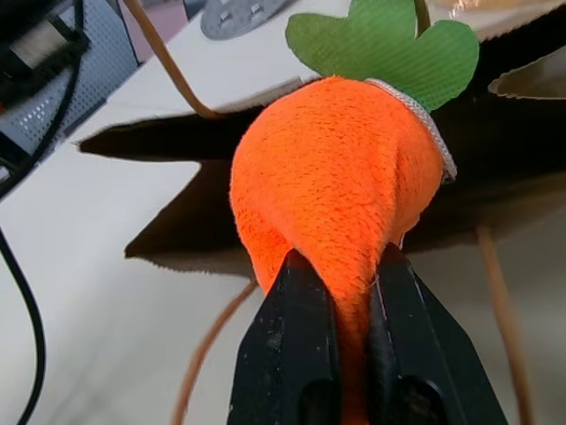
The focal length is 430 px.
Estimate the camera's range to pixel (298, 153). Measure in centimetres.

8.7 cm

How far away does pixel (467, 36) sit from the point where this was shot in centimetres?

11.4 cm

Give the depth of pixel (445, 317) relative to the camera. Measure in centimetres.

6.7 cm

